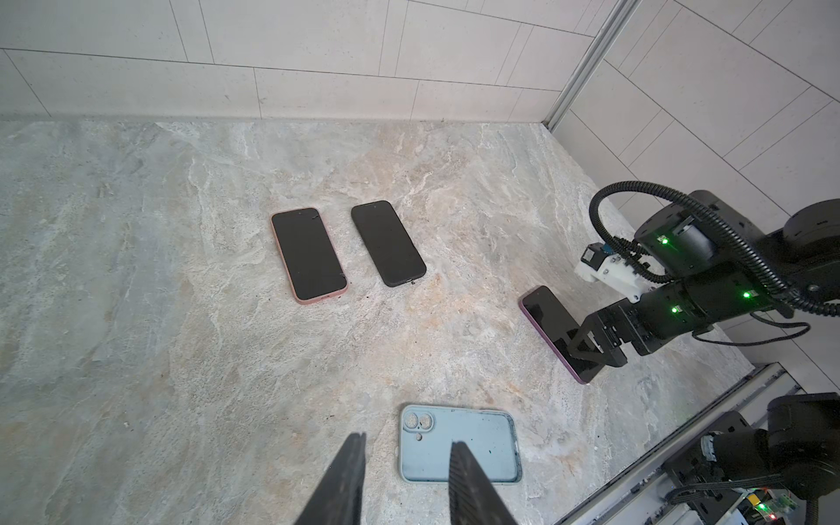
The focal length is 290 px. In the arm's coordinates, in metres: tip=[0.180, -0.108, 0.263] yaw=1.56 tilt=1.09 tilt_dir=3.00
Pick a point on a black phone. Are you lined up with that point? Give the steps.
Black phone: at (389, 245)
Spot straight below the gripper: (341, 484)
Gap right in the image ≈ 0.041 m
Gap up in the image ≈ 0.295 m
Image right, in the arm's axes = (cos(yaw), sin(yaw)) = (cos(1.56), sin(1.56)) = (0.011, 1.000)
Image up, in the arm's axes = (-sin(yaw), cos(yaw)) = (-1.000, 0.011)
Move = gap right * image right + gap up * image up = 0.041 * (0.011, 1.000) + 0.295 * (-1.000, 0.011) = (-0.295, 0.044) m
Target = tip + move = (0.180, -0.108) + (-0.295, 0.044) = (-0.115, -0.064) m
Length of the move = sqrt((-0.295)^2 + 0.044^2) = 0.298 m
Lined up (within 0.02 m)? 0.298 >= 0.02, so no
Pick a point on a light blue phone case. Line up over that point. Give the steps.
Light blue phone case: at (485, 429)
Spot straight below the gripper: (341, 484)
Gap right in the image ≈ 0.171 m
Gap up in the image ≈ 0.052 m
Image right, in the arm's axes = (cos(yaw), sin(yaw)) = (cos(1.56), sin(1.56)) = (0.011, 1.000)
Image up, in the arm's axes = (-sin(yaw), cos(yaw)) = (-1.000, 0.011)
Move = gap right * image right + gap up * image up = 0.171 * (0.011, 1.000) + 0.052 * (-1.000, 0.011) = (-0.050, 0.172) m
Target = tip + move = (0.180, -0.108) + (-0.050, 0.172) = (0.130, 0.064) m
Length of the move = sqrt((-0.050)^2 + 0.172^2) = 0.179 m
Lined up to begin with (within 0.02 m)? 0.179 >= 0.02, so no
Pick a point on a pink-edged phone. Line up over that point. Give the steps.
Pink-edged phone: at (307, 254)
Spot straight below the gripper: (341, 484)
Gap right in the image ≈ -0.078 m
Gap up in the image ≈ 0.255 m
Image right, in the arm's axes = (cos(yaw), sin(yaw)) = (cos(1.56), sin(1.56)) = (0.011, 1.000)
Image up, in the arm's axes = (-sin(yaw), cos(yaw)) = (-1.000, 0.011)
Move = gap right * image right + gap up * image up = -0.078 * (0.011, 1.000) + 0.255 * (-1.000, 0.011) = (-0.256, -0.075) m
Target = tip + move = (0.180, -0.108) + (-0.256, -0.075) = (-0.076, -0.183) m
Length of the move = sqrt((-0.256)^2 + (-0.075)^2) = 0.267 m
Lined up to begin with (within 0.02 m)? 0.267 >= 0.02, so no
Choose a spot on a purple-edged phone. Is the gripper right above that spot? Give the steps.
Purple-edged phone: at (552, 320)
Spot straight below the gripper: (341, 484)
Gap right in the image ≈ 0.312 m
Gap up in the image ≈ 0.205 m
Image right, in the arm's axes = (cos(yaw), sin(yaw)) = (cos(1.56), sin(1.56)) = (0.011, 1.000)
Image up, in the arm's axes = (-sin(yaw), cos(yaw)) = (-1.000, 0.011)
Move = gap right * image right + gap up * image up = 0.312 * (0.011, 1.000) + 0.205 * (-1.000, 0.011) = (-0.202, 0.314) m
Target = tip + move = (0.180, -0.108) + (-0.202, 0.314) = (-0.022, 0.206) m
Length of the move = sqrt((-0.202)^2 + 0.314^2) = 0.373 m
Lined up (within 0.02 m)? 0.373 >= 0.02, so no
